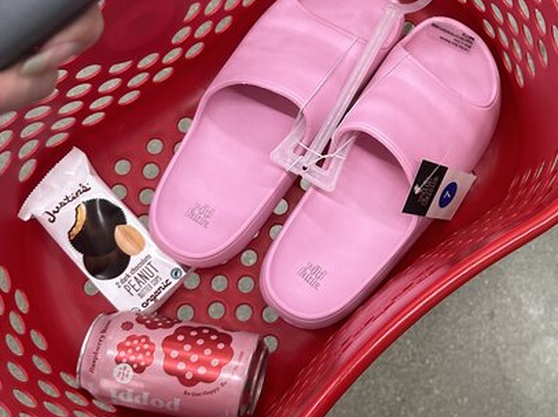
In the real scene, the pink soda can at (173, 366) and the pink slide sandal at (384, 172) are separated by 20.0 cm, point to point.
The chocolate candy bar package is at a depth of 75.9 cm.
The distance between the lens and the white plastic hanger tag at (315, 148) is 78.8 cm.
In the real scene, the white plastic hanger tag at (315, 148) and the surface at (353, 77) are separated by 5.8 cm, point to point.
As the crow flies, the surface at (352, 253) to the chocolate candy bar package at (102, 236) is 17.2 cm.
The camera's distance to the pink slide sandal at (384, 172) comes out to 79.8 cm.
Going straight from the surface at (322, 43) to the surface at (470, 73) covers 10.7 cm.
